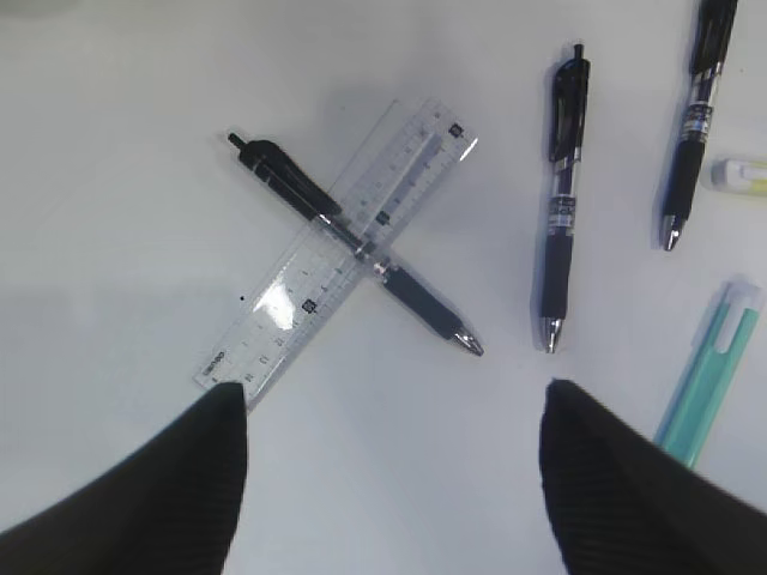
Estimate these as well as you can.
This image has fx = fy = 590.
Input: Which way, and how far, should the hand shift sideways to be centered on the black pen near (x=571, y=80)? I need it in cm. No need to be exact.
Output: About 8cm right, I think.
Input: gripper has to go left to reach the mint-green pen near (x=683, y=436)? True or false?
Output: false
Input: Fingertips to the ruler: how far? I need it in cm. No need to be exact.
Output: Approximately 15cm.
Input: How deep is the black pen near (x=571, y=80) relative to the fingertips, in the gripper's pointing direction? I need it in cm. No need to be exact.
Output: That'd be 19cm.
Input: How far forward, along the gripper's axis, is the mint-green pen near (x=683, y=436) from the tips of the jaws? I need it in cm. No need to be exact.
Output: Something like 12cm.
Input: How big a vertical shift, in the gripper's frame, aims the gripper at the black pen near (x=571, y=80)? I need it in cm. No need to be exact.
Output: Shift 5cm up to line up.
